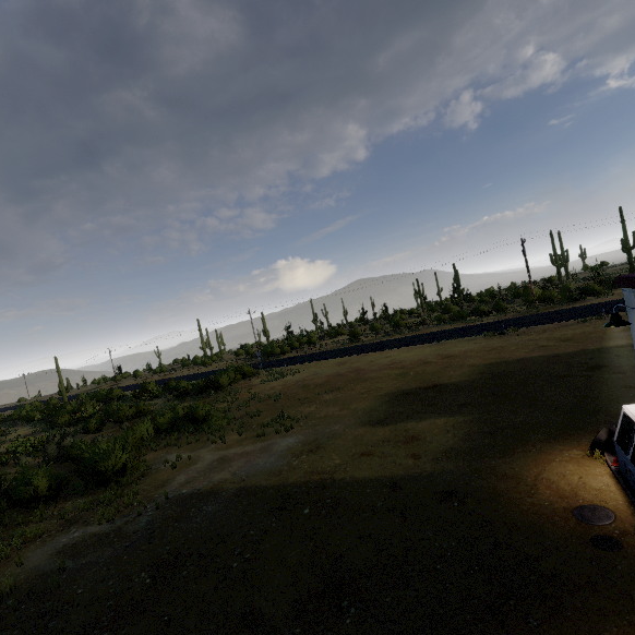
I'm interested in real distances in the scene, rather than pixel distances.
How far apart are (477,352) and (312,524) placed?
19651 mm

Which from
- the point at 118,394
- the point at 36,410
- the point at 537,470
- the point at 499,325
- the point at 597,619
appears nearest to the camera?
the point at 597,619

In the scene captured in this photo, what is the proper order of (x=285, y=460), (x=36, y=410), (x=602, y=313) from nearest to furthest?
1. (x=285, y=460)
2. (x=602, y=313)
3. (x=36, y=410)

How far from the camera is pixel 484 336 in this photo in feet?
96.4

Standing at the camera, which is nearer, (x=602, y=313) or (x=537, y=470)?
(x=537, y=470)

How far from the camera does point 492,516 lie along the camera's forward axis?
7.73m

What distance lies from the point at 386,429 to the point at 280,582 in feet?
27.0

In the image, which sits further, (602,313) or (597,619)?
(602,313)

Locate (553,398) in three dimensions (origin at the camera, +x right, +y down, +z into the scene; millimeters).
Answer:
(9121, 3172, 13715)

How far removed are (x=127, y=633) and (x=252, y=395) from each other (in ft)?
72.3

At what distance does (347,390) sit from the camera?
75.8 ft

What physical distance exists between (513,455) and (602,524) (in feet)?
11.5

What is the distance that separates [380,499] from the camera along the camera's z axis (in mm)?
9537

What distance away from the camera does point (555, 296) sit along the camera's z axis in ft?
131

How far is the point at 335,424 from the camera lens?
1663 cm

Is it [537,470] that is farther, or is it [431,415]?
[431,415]

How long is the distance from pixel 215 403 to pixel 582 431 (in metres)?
25.0

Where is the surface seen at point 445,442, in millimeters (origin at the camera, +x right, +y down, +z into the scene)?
(4405, 4327, 12081)

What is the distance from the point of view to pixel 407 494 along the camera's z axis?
9.42 m

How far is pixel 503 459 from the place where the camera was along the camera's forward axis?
10071 mm

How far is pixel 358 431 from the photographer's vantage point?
49.1 ft

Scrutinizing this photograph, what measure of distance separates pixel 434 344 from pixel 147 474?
24870 millimetres

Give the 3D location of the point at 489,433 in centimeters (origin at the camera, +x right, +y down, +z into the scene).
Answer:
(582, 396, 1194)
